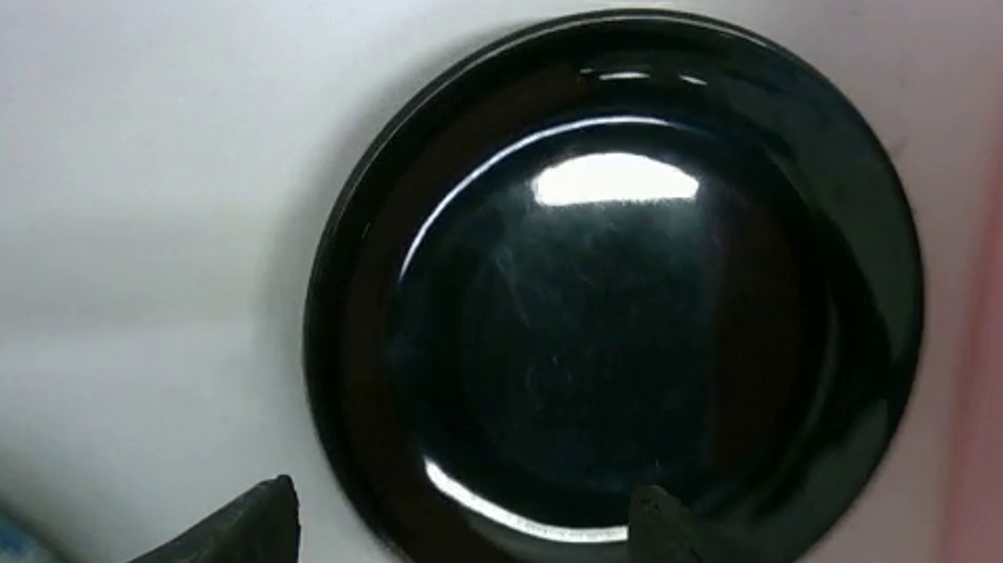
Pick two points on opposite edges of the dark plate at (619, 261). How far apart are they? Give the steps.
Physical span ~ 14.8 cm
Edges: (316, 426), (906, 203)
Span in pixels = sqrt((906 - 316)**2 + (426 - 203)**2) = 631 px
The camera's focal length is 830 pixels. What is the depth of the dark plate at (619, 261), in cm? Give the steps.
Distance = focal length * physical span / span in pixels = 830 * 14.8 / 631 = 19.5 cm
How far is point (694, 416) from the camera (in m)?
0.213
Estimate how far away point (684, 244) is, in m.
0.200
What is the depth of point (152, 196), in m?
0.184
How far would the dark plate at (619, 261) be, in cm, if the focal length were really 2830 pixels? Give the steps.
Distance = focal length * physical span / span in pixels = 2830 * 14.8 / 631 = 66.4 cm
